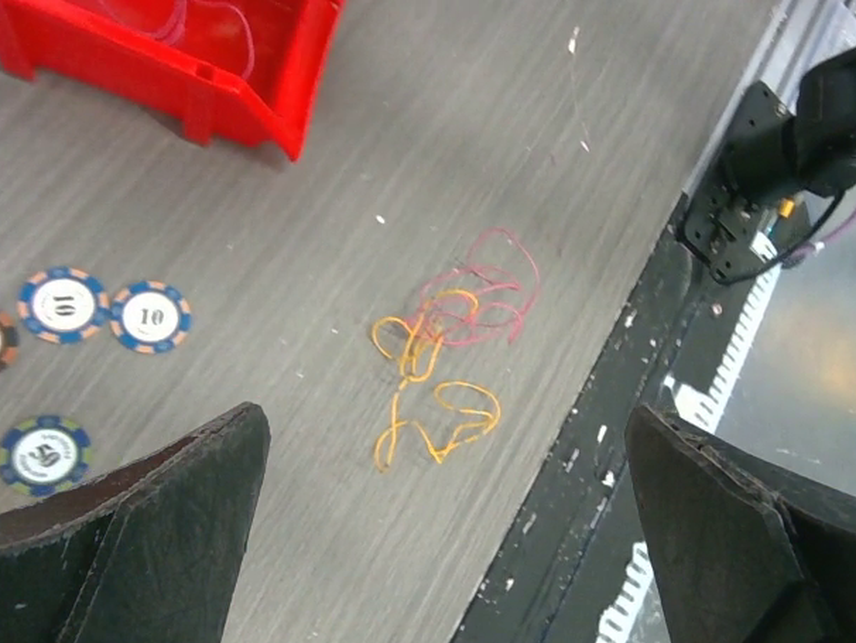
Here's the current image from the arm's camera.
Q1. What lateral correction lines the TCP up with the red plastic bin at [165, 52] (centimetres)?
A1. left by 13.7

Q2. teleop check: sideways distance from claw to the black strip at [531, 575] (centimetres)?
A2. right by 4.8

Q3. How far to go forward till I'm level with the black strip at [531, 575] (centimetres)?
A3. 6.5

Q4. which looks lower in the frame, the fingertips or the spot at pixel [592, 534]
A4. the spot at pixel [592, 534]

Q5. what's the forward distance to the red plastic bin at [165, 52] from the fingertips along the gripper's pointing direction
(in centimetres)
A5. 20.3

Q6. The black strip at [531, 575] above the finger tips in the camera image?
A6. no

